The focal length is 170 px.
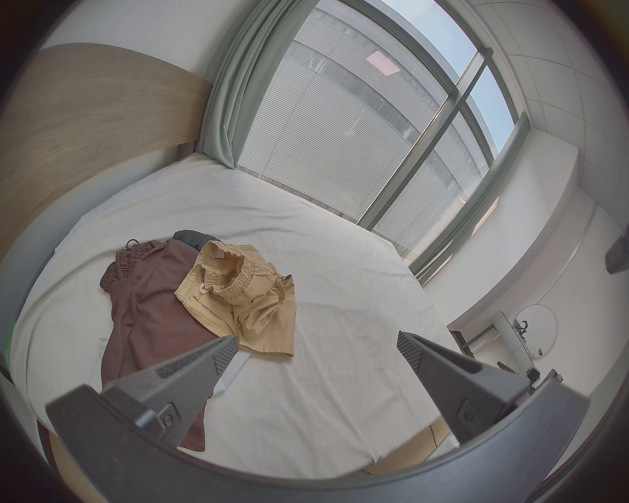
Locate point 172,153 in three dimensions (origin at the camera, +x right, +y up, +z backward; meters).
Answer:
(-0.854, 0.593, -0.749)

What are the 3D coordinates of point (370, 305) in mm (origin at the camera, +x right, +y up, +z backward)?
(244, -231, -698)

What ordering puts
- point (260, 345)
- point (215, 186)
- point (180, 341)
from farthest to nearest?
point (215, 186)
point (260, 345)
point (180, 341)

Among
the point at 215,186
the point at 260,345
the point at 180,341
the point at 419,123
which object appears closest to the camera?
the point at 180,341

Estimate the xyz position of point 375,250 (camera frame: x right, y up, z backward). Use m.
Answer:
(0.492, 0.015, -1.307)

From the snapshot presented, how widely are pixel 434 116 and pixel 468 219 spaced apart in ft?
3.969

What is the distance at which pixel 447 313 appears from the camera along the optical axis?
1645 millimetres

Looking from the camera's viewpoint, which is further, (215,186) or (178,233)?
(215,186)

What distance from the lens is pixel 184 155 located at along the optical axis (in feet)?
2.900

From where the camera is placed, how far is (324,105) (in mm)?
1028

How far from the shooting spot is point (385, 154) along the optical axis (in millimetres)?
1332

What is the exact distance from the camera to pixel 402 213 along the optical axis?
1.623 m

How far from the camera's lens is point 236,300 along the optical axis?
319mm

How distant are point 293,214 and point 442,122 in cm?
156.1

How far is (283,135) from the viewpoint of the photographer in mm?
1123

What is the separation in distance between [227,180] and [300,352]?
934 millimetres

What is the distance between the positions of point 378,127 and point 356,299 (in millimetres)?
1378

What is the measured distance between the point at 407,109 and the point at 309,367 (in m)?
1.861

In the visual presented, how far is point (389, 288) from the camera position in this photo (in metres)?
0.920

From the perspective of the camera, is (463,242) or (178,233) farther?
(463,242)

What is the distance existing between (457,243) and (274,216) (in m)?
2.171

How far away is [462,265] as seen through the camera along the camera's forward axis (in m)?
1.637

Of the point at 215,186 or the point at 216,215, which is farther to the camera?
the point at 215,186
